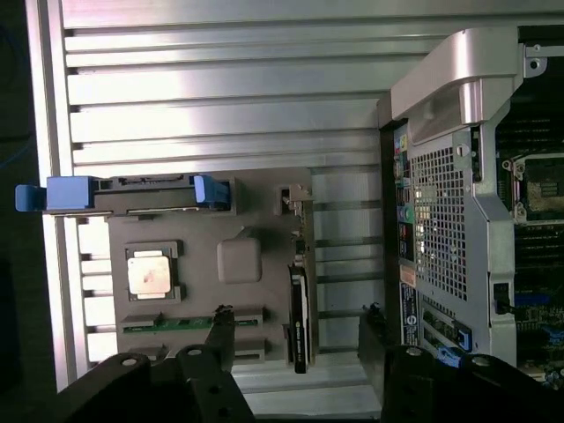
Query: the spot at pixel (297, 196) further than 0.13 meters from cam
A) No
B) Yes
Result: B
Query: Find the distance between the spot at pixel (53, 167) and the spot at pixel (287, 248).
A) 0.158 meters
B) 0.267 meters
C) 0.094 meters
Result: B
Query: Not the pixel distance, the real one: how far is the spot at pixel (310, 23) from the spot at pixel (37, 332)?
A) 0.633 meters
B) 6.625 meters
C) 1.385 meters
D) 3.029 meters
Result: C
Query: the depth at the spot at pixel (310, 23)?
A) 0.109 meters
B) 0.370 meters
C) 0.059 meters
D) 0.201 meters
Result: B
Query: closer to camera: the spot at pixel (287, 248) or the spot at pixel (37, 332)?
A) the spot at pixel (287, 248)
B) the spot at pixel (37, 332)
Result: A
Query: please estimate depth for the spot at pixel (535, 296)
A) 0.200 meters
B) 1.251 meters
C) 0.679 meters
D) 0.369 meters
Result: D
